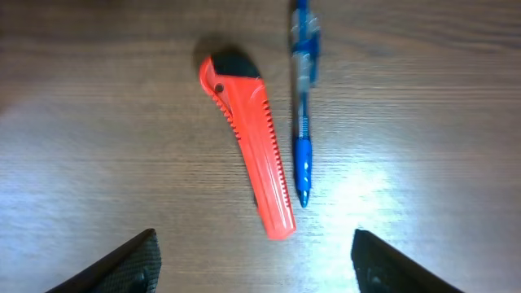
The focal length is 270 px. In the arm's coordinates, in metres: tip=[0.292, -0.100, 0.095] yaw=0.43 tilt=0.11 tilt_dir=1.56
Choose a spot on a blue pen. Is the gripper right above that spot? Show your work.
Blue pen: at (304, 28)
Spot straight below the gripper: (252, 155)
Error right in the image: about 0.032 m
Error up in the image: about 0.079 m
Image right, in the arm's axes = (cos(yaw), sin(yaw)) = (cos(0.43), sin(0.43)) = (0.909, 0.417)
Image up, in the arm's axes = (-sin(yaw), cos(yaw)) = (-0.417, 0.909)
Move = error right * image right + error up * image up = 0.032 * (0.909, 0.417) + 0.079 * (-0.417, 0.909) = (-0.004, 0.085) m
Target = tip + move = (0.292, -0.100) + (-0.004, 0.085) = (0.288, -0.015) m
Length of the move = sqrt((-0.004)^2 + 0.085^2) = 0.085 m
Lined up (within 0.02 m)? 0.085 >= 0.02, so no
